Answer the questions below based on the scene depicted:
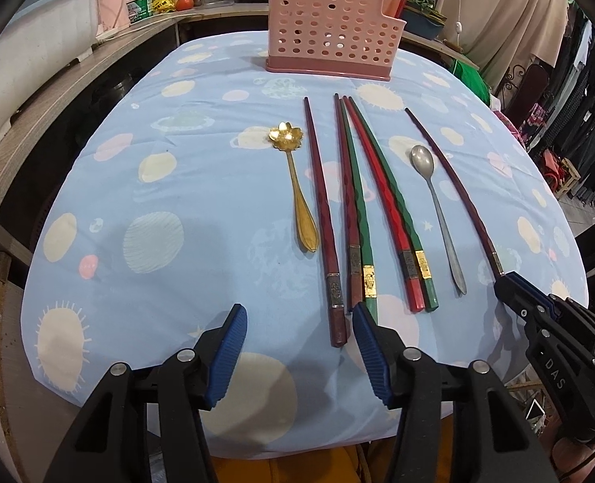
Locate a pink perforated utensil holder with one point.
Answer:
[333,30]

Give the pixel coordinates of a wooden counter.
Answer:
(41,106)

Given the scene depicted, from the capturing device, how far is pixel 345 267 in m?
0.142

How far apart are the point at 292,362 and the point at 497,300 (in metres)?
0.159

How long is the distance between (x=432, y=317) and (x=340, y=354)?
0.209 feet

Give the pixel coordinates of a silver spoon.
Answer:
(433, 192)

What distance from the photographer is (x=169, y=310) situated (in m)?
0.120

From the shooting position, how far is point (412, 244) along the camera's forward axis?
149mm

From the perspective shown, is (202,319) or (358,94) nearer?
(202,319)

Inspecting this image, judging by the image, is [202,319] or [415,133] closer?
[202,319]

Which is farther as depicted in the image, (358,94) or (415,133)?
(358,94)

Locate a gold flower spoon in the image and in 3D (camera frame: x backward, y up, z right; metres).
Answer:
(294,184), at (-0.171, 0.041, -0.002)

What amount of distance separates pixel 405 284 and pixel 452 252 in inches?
2.13

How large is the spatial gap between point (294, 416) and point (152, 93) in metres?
0.368

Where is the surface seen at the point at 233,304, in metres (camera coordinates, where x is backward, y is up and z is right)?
(-0.127, -0.034, -0.035)

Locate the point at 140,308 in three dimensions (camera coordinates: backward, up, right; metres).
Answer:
(-0.118, -0.039, -0.093)

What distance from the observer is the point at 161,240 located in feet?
0.462

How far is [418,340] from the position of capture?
12.3cm

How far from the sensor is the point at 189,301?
12.5cm

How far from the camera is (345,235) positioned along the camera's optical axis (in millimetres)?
153

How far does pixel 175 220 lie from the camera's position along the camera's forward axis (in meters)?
0.149

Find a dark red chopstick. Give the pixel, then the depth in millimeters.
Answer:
[324, 224], 154 millimeters
